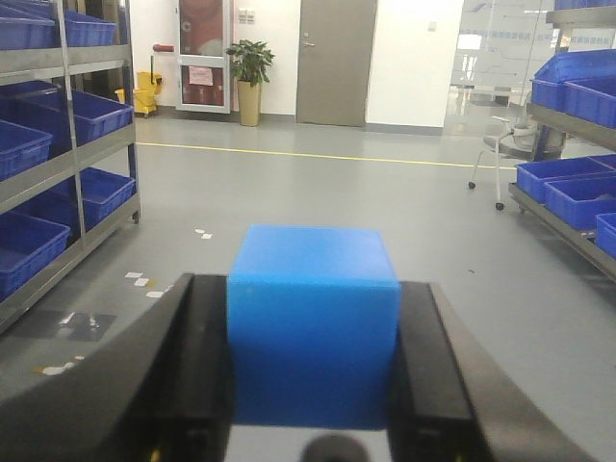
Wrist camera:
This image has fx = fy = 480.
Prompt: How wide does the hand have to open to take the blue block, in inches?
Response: 1.3 inches

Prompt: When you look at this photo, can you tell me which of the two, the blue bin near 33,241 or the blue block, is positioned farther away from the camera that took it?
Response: the blue bin

